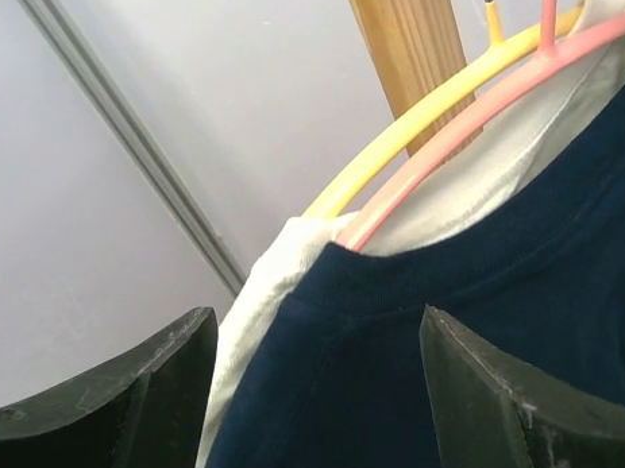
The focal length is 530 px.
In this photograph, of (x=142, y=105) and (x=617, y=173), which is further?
(x=142, y=105)

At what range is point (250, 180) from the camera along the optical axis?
699 millimetres

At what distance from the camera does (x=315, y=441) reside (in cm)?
19.5

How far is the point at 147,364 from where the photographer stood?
101 millimetres

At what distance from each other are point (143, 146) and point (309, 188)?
9.99 inches

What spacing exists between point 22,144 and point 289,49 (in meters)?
0.347

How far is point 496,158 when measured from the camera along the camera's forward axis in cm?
21.0

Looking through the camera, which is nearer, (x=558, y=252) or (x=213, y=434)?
(x=213, y=434)

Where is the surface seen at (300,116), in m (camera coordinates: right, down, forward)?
(-0.013, -0.125, 0.573)

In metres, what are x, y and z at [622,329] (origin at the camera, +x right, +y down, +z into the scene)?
(0.167, 0.052, 0.278)

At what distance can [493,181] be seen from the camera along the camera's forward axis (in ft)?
0.697

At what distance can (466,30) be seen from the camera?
41.7cm

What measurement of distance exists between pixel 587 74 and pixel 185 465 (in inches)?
8.00

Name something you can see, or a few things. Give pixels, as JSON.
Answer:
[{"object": "yellow hanger", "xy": [440, 109]}, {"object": "pink hanger", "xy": [494, 96]}]

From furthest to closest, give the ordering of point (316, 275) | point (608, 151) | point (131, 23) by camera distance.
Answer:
point (131, 23) → point (608, 151) → point (316, 275)

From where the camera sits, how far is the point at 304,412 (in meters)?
0.188

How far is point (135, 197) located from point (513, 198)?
64.1 cm

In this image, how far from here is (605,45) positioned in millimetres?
201
